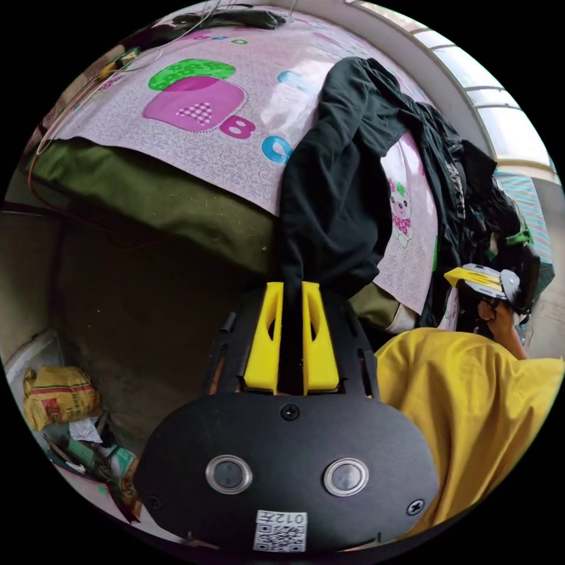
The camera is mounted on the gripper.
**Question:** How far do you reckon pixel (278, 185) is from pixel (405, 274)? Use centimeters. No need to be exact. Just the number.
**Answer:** 32

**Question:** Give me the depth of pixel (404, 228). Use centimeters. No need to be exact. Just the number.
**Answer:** 30

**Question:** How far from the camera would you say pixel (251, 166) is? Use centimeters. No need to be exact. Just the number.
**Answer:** 17

